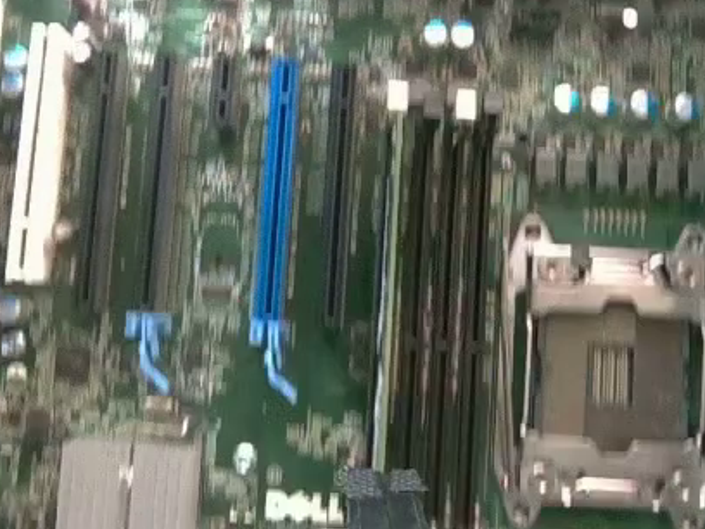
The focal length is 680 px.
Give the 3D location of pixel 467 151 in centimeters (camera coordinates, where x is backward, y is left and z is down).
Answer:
(-23.3, -3.9, -3.9)

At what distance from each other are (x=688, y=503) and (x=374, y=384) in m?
0.110

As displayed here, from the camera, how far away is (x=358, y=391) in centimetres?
23.2

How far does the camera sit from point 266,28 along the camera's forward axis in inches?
9.41

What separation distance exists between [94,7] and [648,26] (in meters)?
0.198

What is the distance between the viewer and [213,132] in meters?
0.237

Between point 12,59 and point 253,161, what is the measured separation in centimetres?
9.0

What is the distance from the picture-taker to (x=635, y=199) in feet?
0.772

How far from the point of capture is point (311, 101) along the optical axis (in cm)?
23.7

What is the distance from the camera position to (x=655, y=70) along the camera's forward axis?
0.780ft

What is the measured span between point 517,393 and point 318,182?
9.8cm

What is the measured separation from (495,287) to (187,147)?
11.7 cm

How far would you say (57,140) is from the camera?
0.757 feet

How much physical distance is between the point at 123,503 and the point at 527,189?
0.565ft

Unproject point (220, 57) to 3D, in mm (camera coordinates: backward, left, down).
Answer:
(-231, 46, -71)

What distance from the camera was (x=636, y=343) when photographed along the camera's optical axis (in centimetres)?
23.0

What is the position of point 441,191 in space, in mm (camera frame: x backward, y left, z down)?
(-234, -31, -25)

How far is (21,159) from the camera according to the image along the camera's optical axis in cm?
22.2
